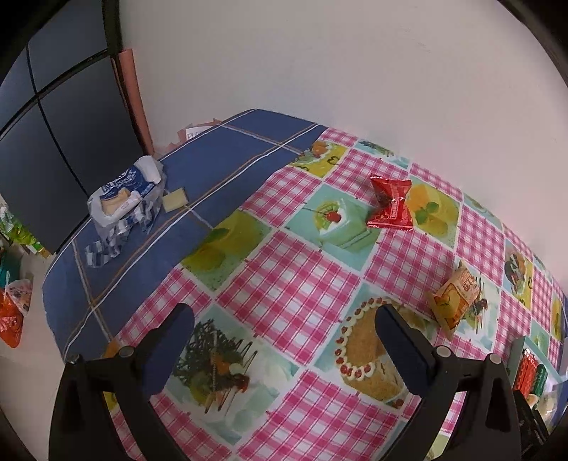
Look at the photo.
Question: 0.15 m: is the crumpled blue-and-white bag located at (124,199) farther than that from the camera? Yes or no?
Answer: Yes.

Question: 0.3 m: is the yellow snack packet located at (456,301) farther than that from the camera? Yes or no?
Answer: No.

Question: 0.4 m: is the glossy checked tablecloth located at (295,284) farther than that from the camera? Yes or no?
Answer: No.

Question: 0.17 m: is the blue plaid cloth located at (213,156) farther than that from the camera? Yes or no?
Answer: Yes.

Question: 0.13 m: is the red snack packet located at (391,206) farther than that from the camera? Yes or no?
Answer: Yes.

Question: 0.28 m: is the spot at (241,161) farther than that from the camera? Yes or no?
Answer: Yes.

